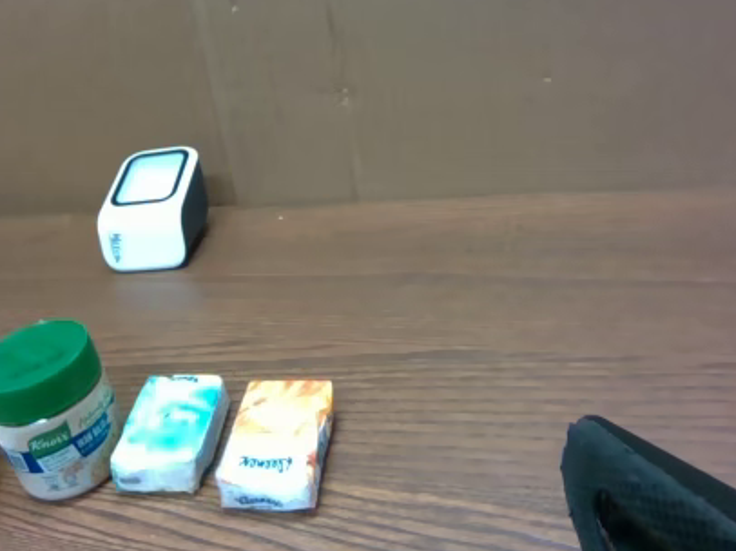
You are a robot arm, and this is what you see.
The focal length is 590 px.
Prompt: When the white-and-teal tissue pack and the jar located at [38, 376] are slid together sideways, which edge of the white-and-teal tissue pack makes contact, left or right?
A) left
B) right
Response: A) left

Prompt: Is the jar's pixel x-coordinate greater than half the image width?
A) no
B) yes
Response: A) no

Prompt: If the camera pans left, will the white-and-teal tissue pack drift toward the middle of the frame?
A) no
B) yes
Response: B) yes

